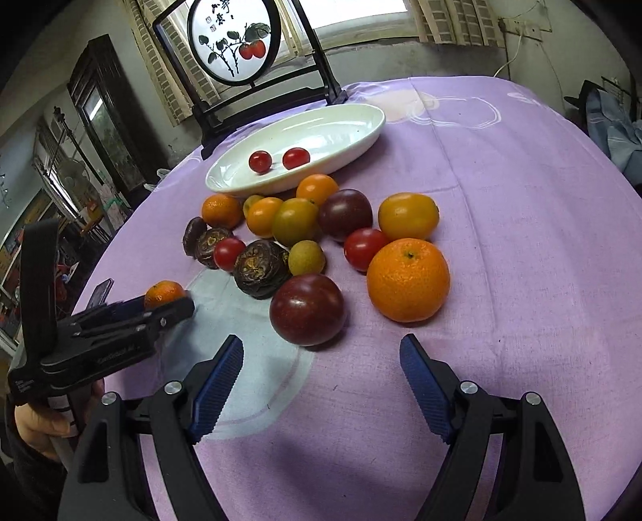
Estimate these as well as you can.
Looking at the picture, what's the actual width of the dark red plum? Answer in centimetres. Round it. Digits only.
4
Estimate how far from the lens the purple cloth is. Answer in centimetres. Round it. Digits only.
13
How long would a straight line from the large mandarin at (407, 279) to the dark red plum at (306, 309) be? Answer in centimetres. Round it. Digits only.
5
For this image, determine the depth of the large mandarin. Answer in centimetres. Round it. Digits only.
11
